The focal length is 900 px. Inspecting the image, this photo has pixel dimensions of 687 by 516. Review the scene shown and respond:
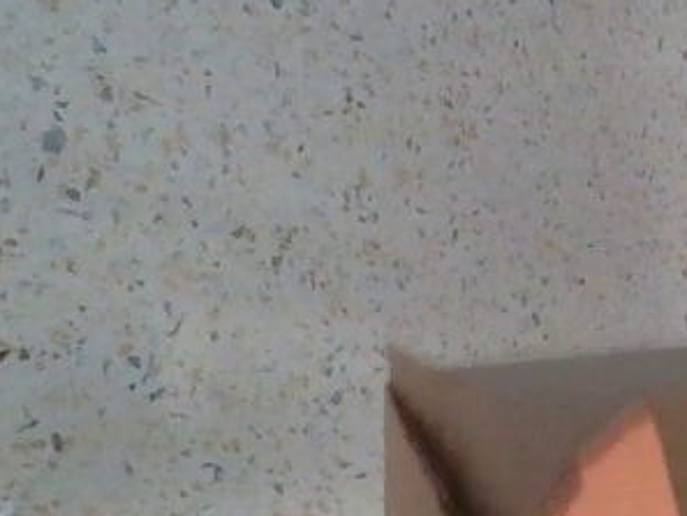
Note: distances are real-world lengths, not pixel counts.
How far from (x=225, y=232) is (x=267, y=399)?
3.8 centimetres

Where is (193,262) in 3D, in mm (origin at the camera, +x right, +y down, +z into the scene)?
(-30, 1, 188)

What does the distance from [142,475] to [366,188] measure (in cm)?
8.8

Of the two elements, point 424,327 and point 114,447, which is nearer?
point 114,447

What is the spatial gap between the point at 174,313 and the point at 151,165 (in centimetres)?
2.9

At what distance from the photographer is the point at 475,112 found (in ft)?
0.83

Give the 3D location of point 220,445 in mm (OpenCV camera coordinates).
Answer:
(-26, 40, 191)

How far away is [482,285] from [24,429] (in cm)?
13.4

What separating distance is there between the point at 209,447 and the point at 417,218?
0.273ft

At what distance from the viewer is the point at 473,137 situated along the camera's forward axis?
0.827ft

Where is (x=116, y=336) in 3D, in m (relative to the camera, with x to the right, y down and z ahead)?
(-0.043, 0.015, 0.176)

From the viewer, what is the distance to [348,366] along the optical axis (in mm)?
216

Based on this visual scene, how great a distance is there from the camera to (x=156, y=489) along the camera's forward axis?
17.9cm

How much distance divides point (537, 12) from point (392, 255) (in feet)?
0.32

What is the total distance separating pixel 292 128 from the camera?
20.8 centimetres

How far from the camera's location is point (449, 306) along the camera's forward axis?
24.3 centimetres

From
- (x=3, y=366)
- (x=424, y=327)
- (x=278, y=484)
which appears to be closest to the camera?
(x=3, y=366)

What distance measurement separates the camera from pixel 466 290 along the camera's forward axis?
0.25m

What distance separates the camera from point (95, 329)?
173mm

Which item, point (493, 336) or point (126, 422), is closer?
point (126, 422)

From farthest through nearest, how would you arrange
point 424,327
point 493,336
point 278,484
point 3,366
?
1. point 493,336
2. point 424,327
3. point 278,484
4. point 3,366

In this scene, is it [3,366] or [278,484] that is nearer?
[3,366]

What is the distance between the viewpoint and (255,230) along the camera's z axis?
7.86 inches
